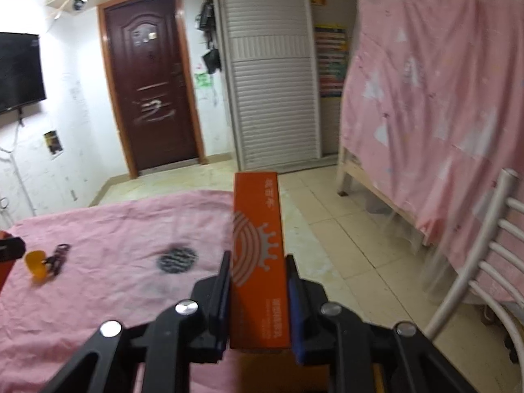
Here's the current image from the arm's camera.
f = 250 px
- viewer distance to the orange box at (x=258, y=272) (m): 0.102
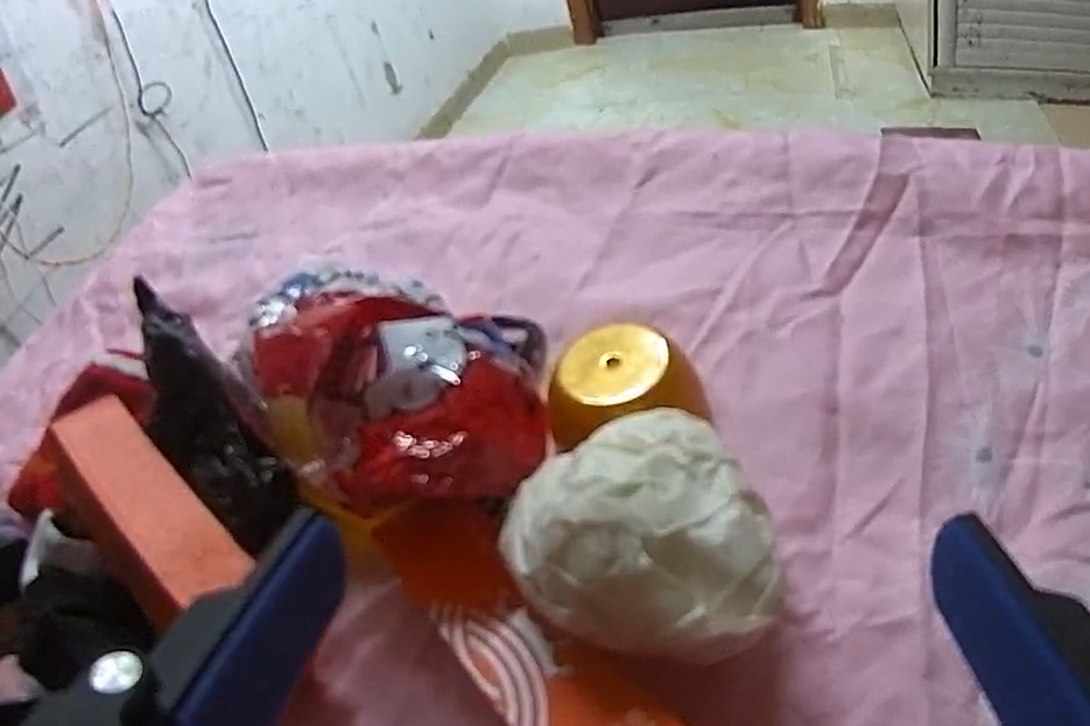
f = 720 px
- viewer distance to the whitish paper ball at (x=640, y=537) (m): 0.113
